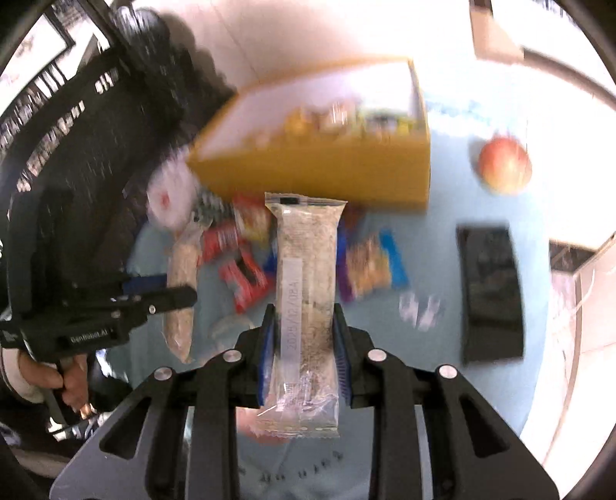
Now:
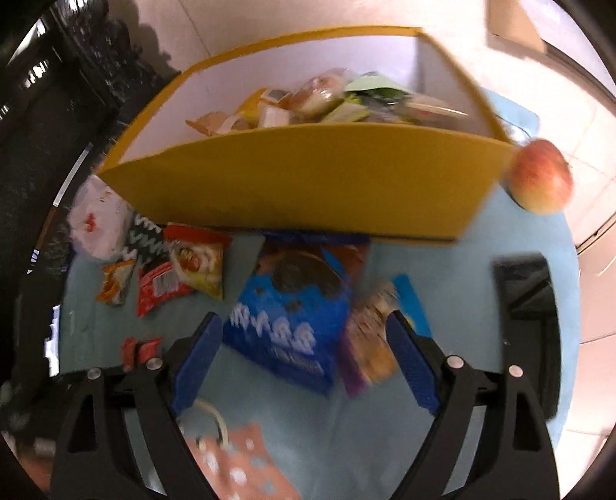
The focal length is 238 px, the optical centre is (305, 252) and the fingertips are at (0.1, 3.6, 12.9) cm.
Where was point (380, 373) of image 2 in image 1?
[364, 290]
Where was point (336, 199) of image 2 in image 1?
[342, 181]
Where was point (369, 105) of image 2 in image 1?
[369, 123]
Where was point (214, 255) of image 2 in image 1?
[265, 214]
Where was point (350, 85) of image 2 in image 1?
[357, 107]
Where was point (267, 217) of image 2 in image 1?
[302, 191]
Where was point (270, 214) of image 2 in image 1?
[304, 189]
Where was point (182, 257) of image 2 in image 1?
[244, 215]
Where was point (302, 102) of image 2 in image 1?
[326, 122]
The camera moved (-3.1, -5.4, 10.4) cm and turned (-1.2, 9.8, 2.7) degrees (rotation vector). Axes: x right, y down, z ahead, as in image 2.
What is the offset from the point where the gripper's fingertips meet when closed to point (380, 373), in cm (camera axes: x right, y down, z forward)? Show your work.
Same point in image 1: (364, 290)
Lens distortion: too large to triangulate
Estimated depth ≈ 14.1 cm
Right of the camera ≈ 5.1 cm
Down from the camera ≈ 8.3 cm
From the fingertips = (right, down, depth) - fingertips = (5.1, 8.3, 14.1) - (0.1, 3.6, 12.9) = (5.0, 4.7, 1.2) cm
Would closing now pinch that exact spot? no
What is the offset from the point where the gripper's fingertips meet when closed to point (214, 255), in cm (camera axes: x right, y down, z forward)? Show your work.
Same point in image 1: (265, 214)
Lens distortion: small
With the camera's turn undone = (265, 214) rotated by (1.2, -9.8, -2.7) degrees = (219, 210)
Parallax in y = 210 - 255 = -45 px
Pixels from centre = 210 - 252 = -42 px
Depth = (focal length · move down - pixels from centre · move ahead) / parallax = (238 · (-5.4) - (-42) · 10.4) / (-45) = (-1285.2 - (-436.8)) / (-45) = -848.4 / (-45) = 18.9 cm
Right of the camera ≈ -7.7 cm
Down from the camera ≈ 0.3 cm
From the fingertips = (right, down, depth) - fingertips = (-7.7, 0.3, 18.9) - (0.1, 3.6, 12.9) = (-7.8, -3.3, 6.0) cm
Would closing now pinch that exact spot? no
